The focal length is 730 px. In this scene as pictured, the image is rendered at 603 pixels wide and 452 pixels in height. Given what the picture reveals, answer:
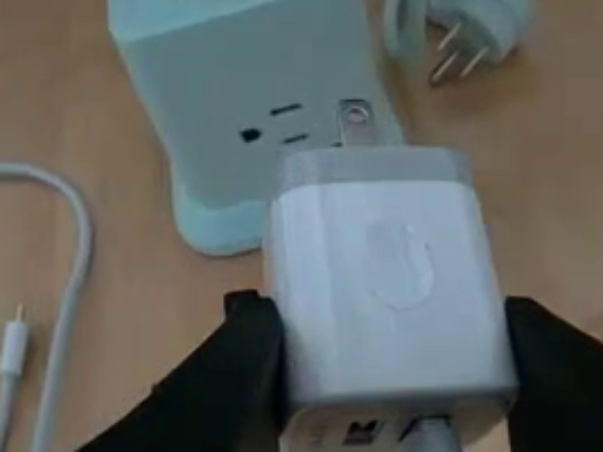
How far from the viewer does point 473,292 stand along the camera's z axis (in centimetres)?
10.1

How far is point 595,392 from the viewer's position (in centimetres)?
7.5

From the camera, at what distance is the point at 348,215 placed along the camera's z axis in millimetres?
106

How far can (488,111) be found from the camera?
0.867 feet

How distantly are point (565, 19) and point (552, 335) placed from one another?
229 millimetres

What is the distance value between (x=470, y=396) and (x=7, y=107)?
28.2 cm

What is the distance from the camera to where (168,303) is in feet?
0.793

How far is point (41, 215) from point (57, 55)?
3.79 inches

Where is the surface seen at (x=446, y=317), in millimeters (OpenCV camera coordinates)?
(20, 12, 99)

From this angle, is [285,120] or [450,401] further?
[285,120]

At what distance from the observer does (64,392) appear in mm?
230

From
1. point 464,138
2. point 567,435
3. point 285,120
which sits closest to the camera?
point 567,435

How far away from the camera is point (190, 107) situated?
8.10 inches

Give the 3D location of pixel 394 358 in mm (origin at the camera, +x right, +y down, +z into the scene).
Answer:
(12, 17, 96)

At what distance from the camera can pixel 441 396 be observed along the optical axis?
3.72 inches

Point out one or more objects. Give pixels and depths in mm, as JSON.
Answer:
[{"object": "white boxy wall adapter", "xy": [385, 274], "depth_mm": 101}, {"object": "pale green-white charger block", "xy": [240, 41], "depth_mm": 193}, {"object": "grey pronged plug", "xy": [470, 25], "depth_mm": 262}]

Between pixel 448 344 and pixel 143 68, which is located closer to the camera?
pixel 448 344

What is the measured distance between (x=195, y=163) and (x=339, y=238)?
0.417ft
